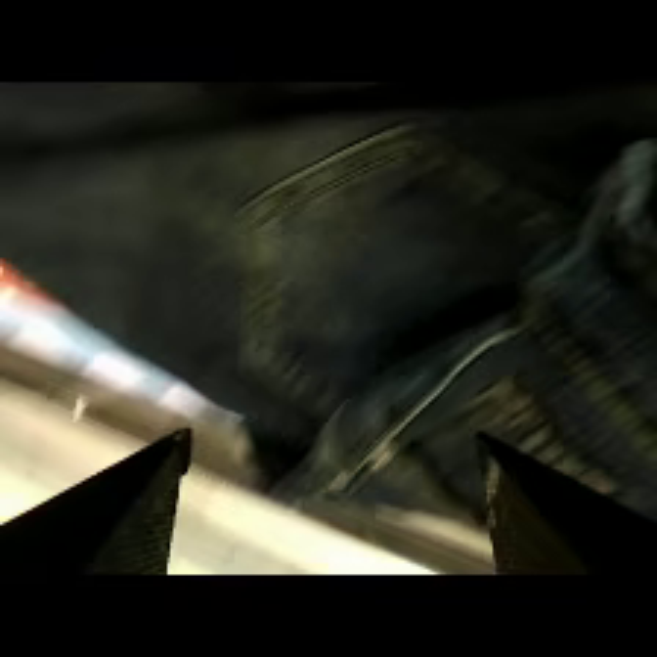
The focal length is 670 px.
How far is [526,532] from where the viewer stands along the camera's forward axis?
0.145 meters

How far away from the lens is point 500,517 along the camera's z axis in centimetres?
16.4

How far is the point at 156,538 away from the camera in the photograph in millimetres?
153

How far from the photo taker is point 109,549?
0.126 meters
